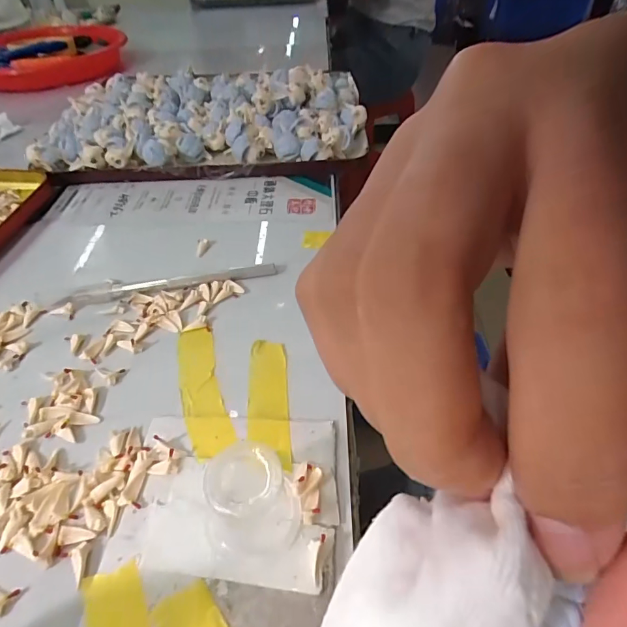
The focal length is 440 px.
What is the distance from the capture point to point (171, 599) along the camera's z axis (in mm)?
158

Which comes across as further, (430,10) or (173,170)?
(430,10)

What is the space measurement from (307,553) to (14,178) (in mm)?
392

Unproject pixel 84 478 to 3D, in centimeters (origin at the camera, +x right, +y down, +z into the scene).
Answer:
(-9.8, 7.0, 18.6)

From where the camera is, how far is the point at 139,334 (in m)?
0.253

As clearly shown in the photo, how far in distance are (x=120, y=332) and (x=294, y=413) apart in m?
0.118

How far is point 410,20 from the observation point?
3.897 ft

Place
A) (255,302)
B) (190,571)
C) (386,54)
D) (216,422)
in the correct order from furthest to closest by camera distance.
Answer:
(386,54)
(255,302)
(216,422)
(190,571)

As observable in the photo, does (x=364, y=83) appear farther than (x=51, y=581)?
Yes

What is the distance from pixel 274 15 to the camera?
91.7 centimetres

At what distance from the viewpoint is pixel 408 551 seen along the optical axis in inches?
3.02

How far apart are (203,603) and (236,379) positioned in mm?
103

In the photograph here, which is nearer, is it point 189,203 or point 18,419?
point 18,419

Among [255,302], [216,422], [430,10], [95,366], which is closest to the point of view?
[216,422]

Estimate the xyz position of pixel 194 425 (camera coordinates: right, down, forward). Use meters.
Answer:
(-0.057, 0.054, 0.210)

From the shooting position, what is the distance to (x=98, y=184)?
0.377m

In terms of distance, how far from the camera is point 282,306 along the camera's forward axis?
27.2 cm

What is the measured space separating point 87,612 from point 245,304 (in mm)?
168

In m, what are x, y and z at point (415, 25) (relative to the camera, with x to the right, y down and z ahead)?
(0.278, -0.784, 1.189)

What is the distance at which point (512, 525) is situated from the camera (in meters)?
0.067

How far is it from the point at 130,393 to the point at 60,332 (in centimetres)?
7.0

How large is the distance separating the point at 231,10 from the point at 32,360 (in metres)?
0.907

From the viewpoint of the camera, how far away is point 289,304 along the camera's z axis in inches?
10.80
